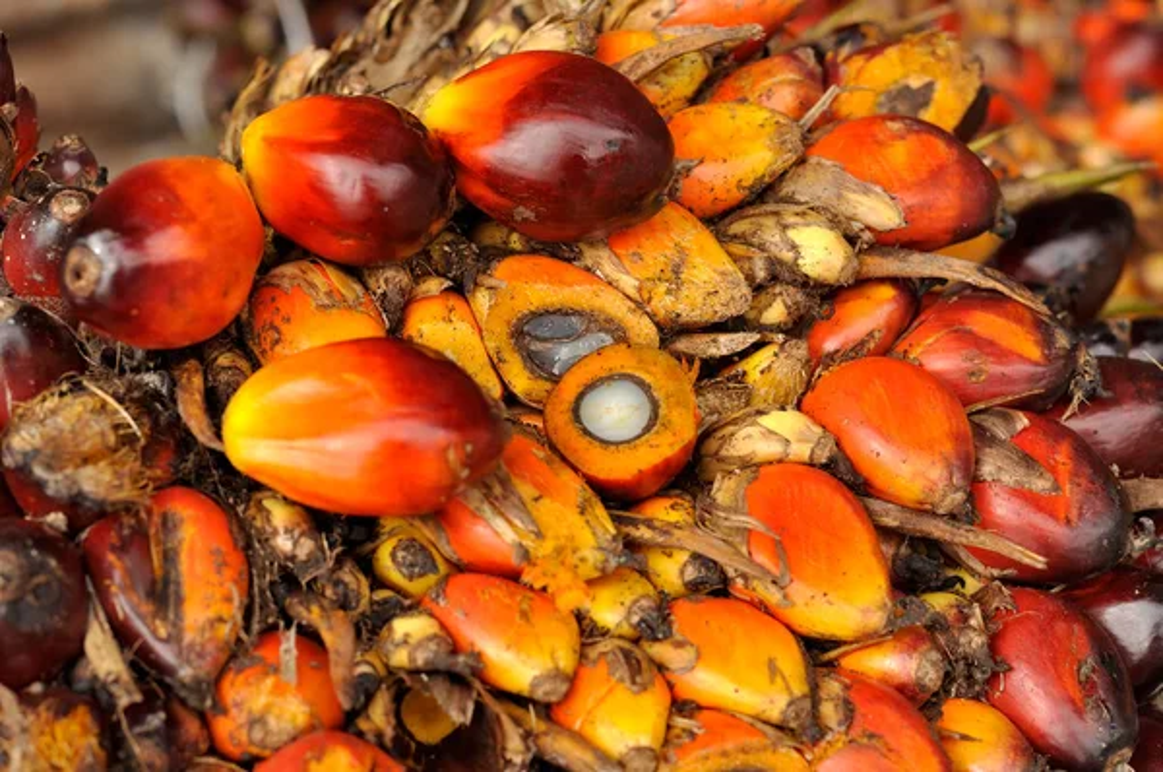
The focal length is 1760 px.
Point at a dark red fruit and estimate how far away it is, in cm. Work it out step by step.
Position in the image: (1072, 251)
Opposite edges: (1012, 276), (1132, 222)
Size in the image = √((1132 - 1012)² + (276 - 222)²) = 132 px
True size ≈ 2.6 cm
Distance from the camera = focal length · true size / size in the image = 1760 · 2.6 / 132 = 34.7 cm
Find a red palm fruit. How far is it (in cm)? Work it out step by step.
Position in the image: (373, 425)
Opposite edges: (223, 423), (504, 433)
Size in the image = √((504 - 223)² + (433 - 423)²) = 281 px
True size ≈ 3.8 cm
Distance from the camera = focal length · true size / size in the image = 1760 · 3.8 / 281 = 23.8 cm
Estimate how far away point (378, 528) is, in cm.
25.7
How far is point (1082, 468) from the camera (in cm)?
28.4
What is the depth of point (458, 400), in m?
0.241
